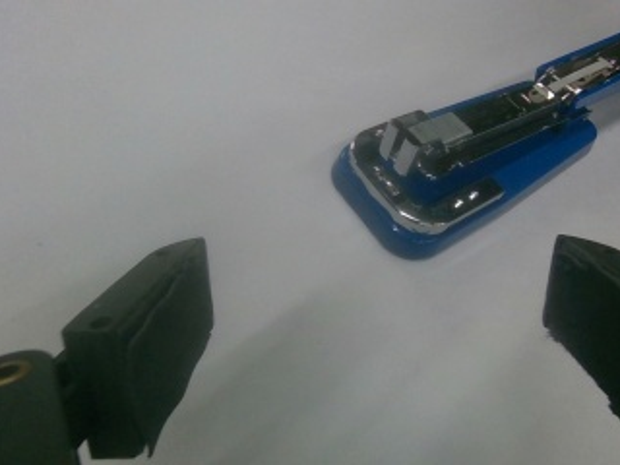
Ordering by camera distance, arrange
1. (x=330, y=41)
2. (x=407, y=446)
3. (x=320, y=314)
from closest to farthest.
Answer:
(x=407, y=446), (x=320, y=314), (x=330, y=41)

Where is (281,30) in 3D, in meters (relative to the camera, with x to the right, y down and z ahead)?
(-0.015, -0.112, 0.234)

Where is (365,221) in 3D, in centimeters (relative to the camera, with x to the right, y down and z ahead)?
(2.2, -0.4, 16.5)

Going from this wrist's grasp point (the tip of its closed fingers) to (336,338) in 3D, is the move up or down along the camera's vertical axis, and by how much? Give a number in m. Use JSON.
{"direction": "down", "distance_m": 0.028}

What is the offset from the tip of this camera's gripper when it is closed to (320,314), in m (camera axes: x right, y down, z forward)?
(-0.013, 0.021, 0.032)

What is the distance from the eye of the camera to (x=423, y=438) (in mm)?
125

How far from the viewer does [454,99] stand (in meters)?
0.22

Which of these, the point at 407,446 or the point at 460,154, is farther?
the point at 460,154

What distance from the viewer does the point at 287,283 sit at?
0.491 feet

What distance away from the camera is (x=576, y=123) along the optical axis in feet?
0.64

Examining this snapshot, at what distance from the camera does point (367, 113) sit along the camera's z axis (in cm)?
20.4

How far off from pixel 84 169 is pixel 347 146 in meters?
0.10

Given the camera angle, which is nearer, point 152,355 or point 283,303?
point 152,355

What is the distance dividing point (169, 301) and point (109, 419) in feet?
0.07

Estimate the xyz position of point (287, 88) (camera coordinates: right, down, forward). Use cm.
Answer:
(-1.1, -7.1, 20.8)

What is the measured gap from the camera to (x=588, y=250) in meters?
0.08

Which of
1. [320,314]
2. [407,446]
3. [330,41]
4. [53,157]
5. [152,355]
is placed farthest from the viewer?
[330,41]

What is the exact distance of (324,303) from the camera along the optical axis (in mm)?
147

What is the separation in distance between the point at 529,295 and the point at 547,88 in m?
0.09

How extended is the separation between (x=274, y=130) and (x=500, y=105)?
0.10 meters

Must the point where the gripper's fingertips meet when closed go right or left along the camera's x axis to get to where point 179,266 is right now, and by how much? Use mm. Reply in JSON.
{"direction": "left", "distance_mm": 42}

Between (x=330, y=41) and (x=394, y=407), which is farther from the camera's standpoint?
(x=330, y=41)

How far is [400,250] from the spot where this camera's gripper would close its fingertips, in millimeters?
48

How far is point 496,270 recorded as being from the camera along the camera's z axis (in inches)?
6.34

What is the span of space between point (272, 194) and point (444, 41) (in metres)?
0.16

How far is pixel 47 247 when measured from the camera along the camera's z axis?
0.489 feet

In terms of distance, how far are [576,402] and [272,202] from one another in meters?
0.13
